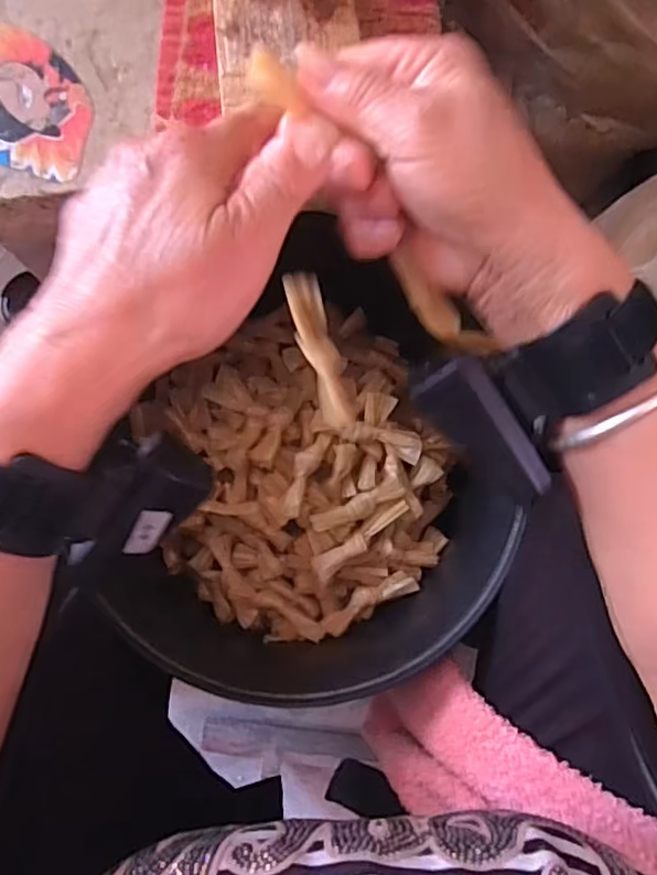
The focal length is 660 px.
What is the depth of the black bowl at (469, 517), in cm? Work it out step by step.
Opposite edges: (388, 267), (169, 673)
Physical size ≈ 37.4 cm
Size in pixels = √((388 − 169)² + (673 − 267)²) = 461 px
Distance from the camera = focal length × physical size / size in pixels = 660 × 37.4 / 461 = 53.5 cm
